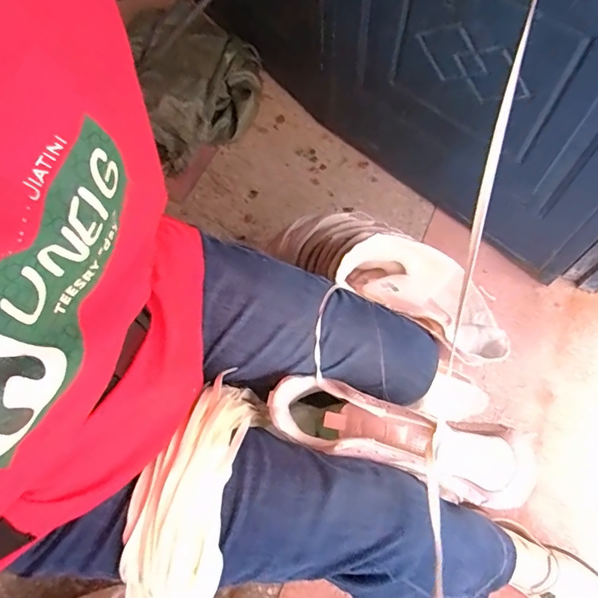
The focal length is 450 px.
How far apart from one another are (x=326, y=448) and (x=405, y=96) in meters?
0.719

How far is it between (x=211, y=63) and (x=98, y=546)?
3.394ft

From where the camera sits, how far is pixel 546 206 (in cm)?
79.8

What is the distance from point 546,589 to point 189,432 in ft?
1.981

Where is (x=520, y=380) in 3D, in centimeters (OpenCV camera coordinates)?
(42.3, 15.5, 86.1)

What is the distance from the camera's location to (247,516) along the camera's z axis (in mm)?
380

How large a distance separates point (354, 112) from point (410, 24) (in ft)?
0.926

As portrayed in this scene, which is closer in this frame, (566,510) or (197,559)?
(197,559)

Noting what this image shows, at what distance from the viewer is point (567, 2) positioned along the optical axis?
557mm

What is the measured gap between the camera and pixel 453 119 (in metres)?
0.817

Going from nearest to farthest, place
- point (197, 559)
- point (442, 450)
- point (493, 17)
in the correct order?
point (197, 559) < point (442, 450) < point (493, 17)

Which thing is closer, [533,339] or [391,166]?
[533,339]

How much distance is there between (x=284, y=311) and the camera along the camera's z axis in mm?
453

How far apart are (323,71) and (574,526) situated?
3.315 ft

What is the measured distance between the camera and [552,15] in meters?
0.581

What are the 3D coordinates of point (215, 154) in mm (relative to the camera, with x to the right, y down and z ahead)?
(-202, -350, 1088)

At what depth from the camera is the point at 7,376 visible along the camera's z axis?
0.609 ft

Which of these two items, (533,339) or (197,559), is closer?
(197,559)

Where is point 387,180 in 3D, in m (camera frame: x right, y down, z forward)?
(0.209, -0.281, 1.064)

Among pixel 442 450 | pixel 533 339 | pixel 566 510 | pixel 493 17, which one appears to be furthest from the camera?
pixel 533 339

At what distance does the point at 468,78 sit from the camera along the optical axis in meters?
0.725

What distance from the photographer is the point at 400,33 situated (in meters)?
0.780

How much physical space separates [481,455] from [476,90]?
0.588 meters
